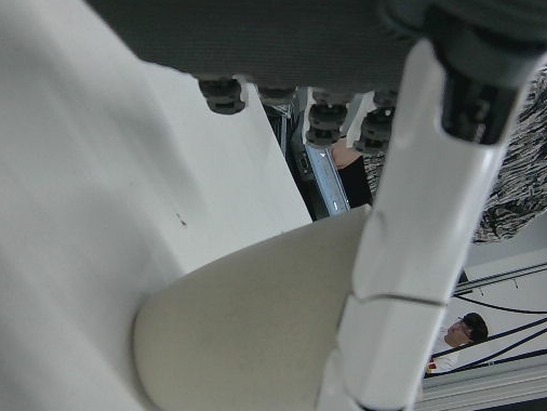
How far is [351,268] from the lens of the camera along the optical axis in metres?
0.172

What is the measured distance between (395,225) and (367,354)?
0.087ft

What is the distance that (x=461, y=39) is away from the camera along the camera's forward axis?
7.2 centimetres

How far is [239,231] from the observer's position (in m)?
0.374

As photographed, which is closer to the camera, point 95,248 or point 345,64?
point 345,64

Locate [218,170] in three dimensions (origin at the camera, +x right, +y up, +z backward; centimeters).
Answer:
(-4.0, 2.6, -36.9)

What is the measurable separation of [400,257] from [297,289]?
0.092 meters

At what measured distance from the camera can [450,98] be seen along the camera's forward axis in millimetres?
75

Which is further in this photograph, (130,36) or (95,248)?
(95,248)

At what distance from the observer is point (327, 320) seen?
0.169 meters

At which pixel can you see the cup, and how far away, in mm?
(242, 332), 181 mm

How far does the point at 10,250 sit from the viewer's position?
0.160 metres

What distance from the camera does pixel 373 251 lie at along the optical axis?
91 mm

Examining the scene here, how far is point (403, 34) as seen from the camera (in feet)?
0.271

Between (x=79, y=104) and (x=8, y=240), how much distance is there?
0.271 ft

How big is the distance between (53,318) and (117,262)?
0.048 metres

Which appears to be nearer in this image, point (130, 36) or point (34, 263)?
point (130, 36)

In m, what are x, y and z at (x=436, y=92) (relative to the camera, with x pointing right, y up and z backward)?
(0.025, 0.017, -0.076)
